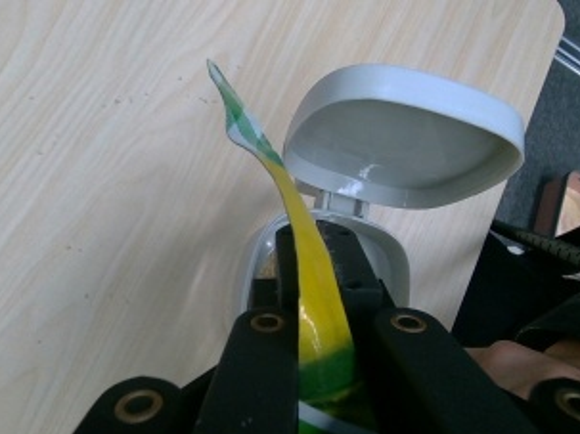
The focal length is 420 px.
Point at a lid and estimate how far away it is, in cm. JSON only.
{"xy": [406, 140], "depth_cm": 14.4}
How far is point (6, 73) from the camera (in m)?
0.27
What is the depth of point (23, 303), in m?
0.25
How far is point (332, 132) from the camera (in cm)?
14.9
